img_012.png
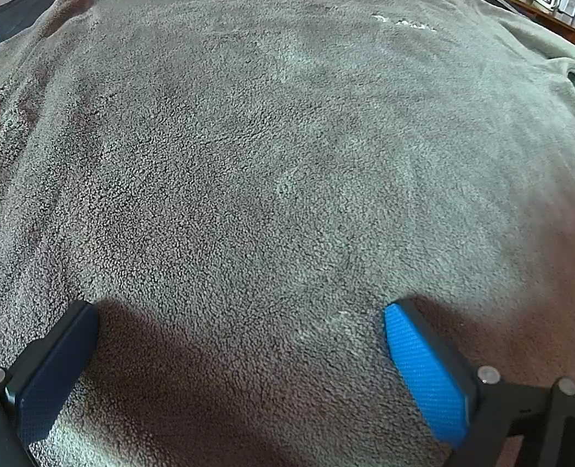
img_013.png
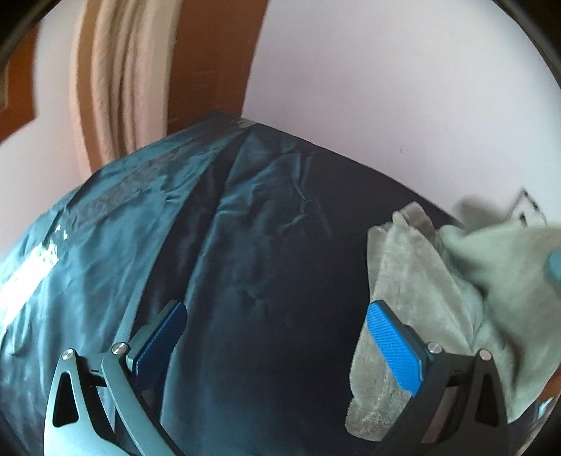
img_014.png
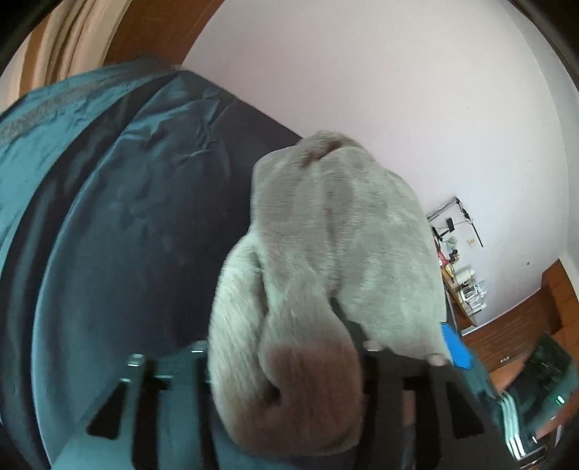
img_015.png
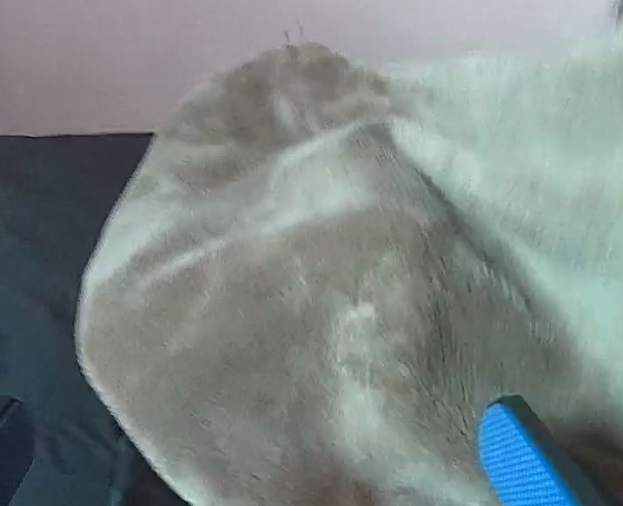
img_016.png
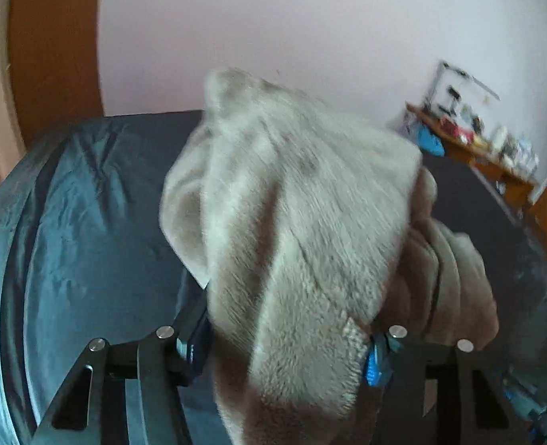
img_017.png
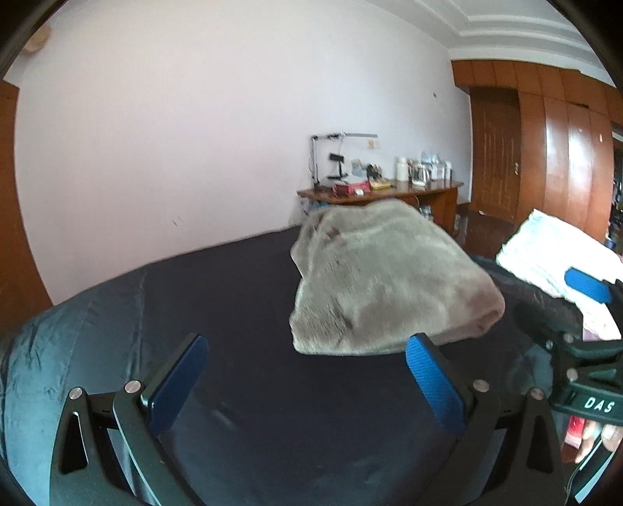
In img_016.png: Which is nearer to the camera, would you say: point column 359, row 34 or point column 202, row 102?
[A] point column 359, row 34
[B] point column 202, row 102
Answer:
A
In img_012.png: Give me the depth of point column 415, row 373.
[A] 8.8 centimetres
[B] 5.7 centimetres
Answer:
A
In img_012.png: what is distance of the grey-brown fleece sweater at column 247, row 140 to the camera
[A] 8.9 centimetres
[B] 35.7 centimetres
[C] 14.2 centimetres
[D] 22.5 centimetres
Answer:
C
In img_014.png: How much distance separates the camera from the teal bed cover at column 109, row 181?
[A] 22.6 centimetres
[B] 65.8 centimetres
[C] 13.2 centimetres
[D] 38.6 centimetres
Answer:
C
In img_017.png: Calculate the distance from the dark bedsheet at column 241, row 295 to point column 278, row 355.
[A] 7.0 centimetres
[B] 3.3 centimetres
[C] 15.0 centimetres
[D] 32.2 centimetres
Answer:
C
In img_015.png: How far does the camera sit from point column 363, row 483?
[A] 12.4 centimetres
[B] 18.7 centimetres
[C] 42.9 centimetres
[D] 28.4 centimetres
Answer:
A
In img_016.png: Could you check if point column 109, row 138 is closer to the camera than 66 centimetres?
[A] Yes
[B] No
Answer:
A
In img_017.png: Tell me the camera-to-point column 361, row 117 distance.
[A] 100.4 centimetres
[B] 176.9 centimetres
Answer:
B
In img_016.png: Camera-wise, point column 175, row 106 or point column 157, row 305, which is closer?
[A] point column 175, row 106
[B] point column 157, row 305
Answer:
B
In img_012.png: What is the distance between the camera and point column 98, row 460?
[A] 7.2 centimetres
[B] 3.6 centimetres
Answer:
A
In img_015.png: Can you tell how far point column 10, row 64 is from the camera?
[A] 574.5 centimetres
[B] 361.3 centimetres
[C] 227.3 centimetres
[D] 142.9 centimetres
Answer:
D
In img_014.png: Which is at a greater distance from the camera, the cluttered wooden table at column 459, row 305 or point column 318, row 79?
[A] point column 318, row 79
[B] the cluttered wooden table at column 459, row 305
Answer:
B
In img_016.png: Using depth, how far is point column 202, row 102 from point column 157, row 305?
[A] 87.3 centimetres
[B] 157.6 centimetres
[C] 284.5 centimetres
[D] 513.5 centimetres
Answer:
B
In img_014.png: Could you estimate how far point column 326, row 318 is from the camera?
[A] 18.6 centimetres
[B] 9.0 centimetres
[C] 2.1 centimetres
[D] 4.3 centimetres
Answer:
B
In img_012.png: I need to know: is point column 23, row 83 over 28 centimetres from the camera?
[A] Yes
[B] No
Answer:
B
